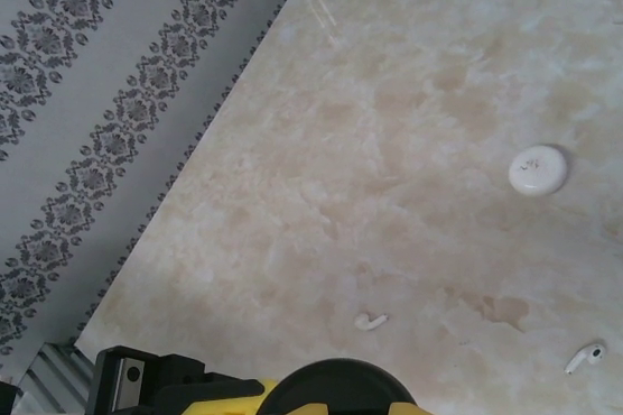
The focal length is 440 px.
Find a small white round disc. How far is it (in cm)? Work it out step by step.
Pixel: (539, 168)
Edge pixels: (509, 171), (566, 171)
Size in the image = 566 - 509 = 57 px
True size ≈ 4.8 cm
Depth = focal length * true size / size in the image = 440 * 4.8 / 57 = 37.1 cm
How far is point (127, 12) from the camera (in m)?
0.59
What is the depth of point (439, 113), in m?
0.49
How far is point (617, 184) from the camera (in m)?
0.38
